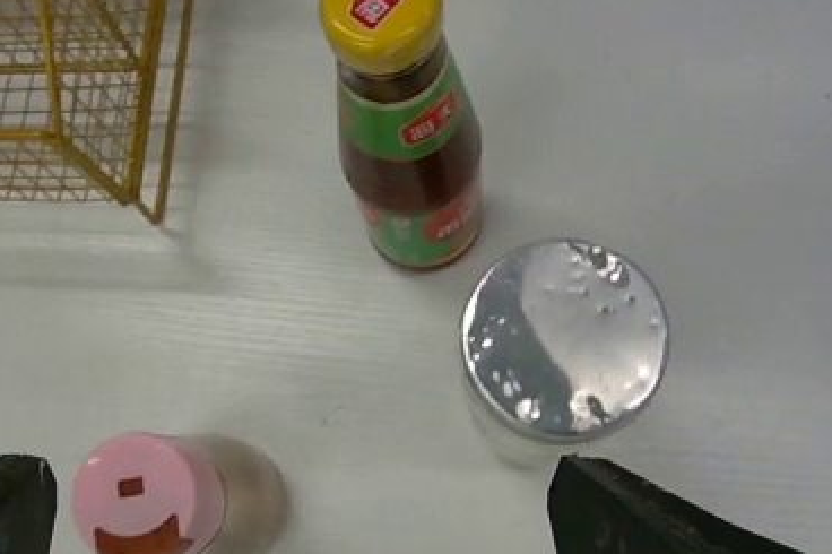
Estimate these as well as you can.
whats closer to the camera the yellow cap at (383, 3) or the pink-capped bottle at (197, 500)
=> Pretty sure it's the yellow cap.
